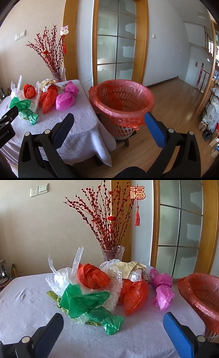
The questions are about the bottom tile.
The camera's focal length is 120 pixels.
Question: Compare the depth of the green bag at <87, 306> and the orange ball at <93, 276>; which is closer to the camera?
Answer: green bag

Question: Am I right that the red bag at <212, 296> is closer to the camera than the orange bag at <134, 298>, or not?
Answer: No

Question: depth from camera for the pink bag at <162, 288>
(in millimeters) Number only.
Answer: 267

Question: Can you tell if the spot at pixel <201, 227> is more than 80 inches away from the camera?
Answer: No

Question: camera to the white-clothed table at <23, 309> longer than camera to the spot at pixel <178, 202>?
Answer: No

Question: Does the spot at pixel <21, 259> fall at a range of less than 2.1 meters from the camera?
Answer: Yes

